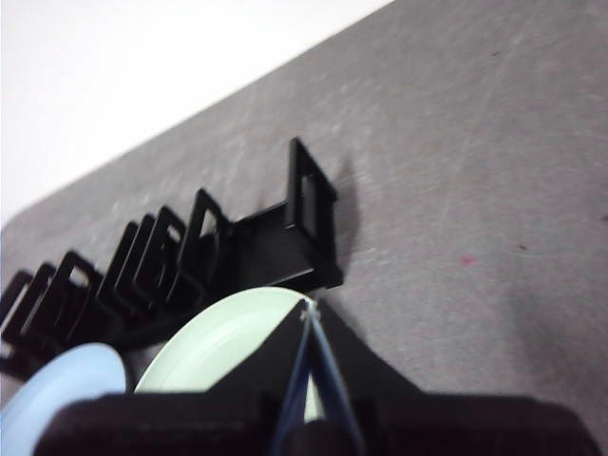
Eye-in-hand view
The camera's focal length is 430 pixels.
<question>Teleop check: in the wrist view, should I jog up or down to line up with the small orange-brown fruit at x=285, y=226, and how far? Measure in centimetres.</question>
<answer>This image doesn't seem to have a small orange-brown fruit in it.</answer>
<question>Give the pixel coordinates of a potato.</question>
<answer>I can't find the potato in this picture.</answer>
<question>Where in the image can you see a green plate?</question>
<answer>x=223, y=343</answer>
